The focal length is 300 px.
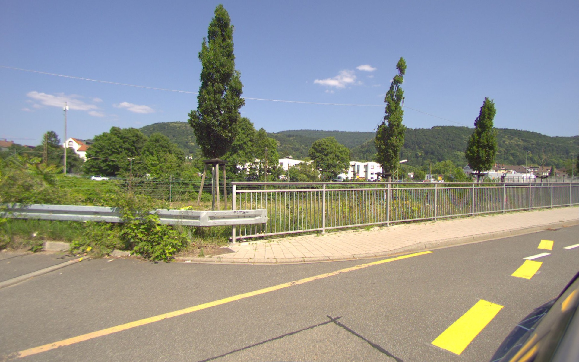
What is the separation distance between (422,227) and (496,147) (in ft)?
31.6

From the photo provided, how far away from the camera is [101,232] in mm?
6015

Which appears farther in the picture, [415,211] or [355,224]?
[415,211]

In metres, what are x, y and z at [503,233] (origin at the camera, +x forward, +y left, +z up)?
(8.32, -6.06, -1.48)

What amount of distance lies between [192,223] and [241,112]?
3.74 m

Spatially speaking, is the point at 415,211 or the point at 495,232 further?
the point at 415,211

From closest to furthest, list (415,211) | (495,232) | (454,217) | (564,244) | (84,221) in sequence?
(84,221) < (564,244) < (495,232) < (415,211) < (454,217)

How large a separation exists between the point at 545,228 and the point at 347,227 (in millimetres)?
6616

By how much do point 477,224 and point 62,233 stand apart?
36.3ft

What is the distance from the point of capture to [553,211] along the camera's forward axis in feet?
43.1

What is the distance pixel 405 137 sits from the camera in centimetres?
1223

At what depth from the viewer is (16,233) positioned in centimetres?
601

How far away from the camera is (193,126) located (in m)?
8.43

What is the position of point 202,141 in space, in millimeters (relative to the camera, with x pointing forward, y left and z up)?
(8297, 2310, 955)

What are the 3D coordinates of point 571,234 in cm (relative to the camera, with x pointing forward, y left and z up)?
(854, -814, -157)

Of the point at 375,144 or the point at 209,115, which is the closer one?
the point at 209,115

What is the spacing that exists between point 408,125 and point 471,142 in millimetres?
6130

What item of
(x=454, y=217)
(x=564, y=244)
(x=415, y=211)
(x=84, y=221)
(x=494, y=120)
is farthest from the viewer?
(x=494, y=120)

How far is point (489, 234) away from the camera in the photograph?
7989 millimetres

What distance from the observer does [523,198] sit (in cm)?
1362

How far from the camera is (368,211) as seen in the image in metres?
10.1

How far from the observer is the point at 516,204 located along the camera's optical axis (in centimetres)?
1344

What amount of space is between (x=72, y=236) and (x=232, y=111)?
4.58 metres
